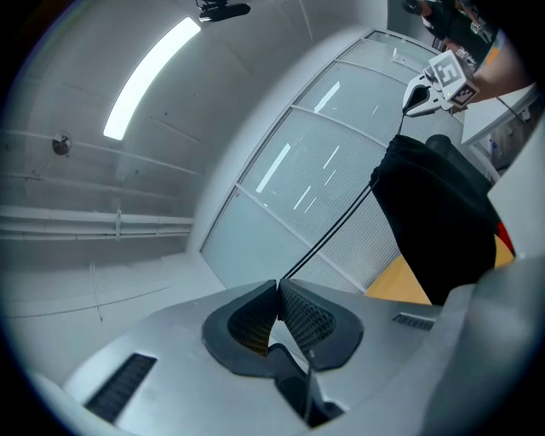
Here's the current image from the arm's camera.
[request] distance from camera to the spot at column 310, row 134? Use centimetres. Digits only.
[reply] 109.4
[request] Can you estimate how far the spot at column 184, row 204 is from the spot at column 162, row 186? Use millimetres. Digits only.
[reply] 463
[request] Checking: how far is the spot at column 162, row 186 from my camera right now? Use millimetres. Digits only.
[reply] 1567
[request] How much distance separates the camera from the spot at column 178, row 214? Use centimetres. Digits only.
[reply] 184.0
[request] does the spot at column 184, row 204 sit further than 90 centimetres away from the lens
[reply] yes
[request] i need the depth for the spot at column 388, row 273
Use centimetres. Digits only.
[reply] 73.1
